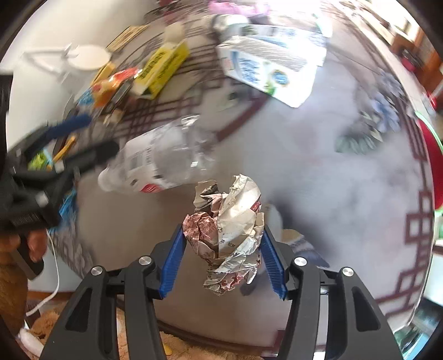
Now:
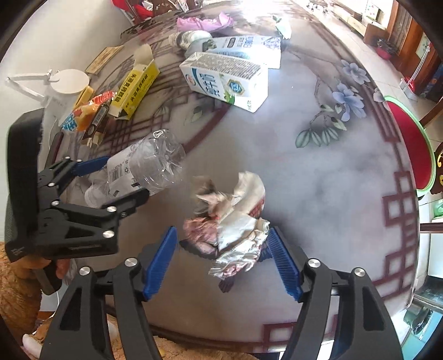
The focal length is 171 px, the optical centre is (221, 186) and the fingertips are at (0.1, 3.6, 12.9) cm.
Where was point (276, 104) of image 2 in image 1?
[316, 103]
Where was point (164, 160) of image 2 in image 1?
[194, 152]
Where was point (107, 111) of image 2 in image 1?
[129, 88]
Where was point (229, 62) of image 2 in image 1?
[273, 50]
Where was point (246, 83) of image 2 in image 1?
[293, 76]
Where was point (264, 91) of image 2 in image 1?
[309, 87]
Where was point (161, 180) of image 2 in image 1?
[188, 174]
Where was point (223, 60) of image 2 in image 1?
[267, 47]
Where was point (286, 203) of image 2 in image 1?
[319, 208]
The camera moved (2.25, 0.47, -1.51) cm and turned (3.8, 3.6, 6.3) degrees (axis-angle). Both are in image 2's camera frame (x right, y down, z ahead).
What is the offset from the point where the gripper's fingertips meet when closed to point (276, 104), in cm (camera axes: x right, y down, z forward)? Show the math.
Same point in image 1: (316, 103)
Lens distortion: too large to triangulate
Depth by eye ≈ 19.1 cm
Right of the camera ≈ 6.9 cm
Down from the camera ≈ -10.5 cm
Offset = (right, down, depth) − fingertips = (6.9, -10.5, 19.1) − (0.1, 3.6, 12.9) = (6.8, -14.1, 6.2) cm
If I closed now, would that point be between the fingertips? no
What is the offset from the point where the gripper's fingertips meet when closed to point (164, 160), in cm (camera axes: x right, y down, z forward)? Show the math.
Same point in image 1: (194, 152)
Lens distortion: too large to triangulate
Depth by eye ≈ 15.3 cm
Right of the camera ≈ -5.4 cm
Down from the camera ≈ -2.4 cm
Offset = (right, down, depth) − fingertips = (-5.4, -2.4, 15.3) − (0.1, 3.6, 12.9) = (-5.5, -6.0, 2.4) cm
If I closed now, would that point be between the fingertips? no
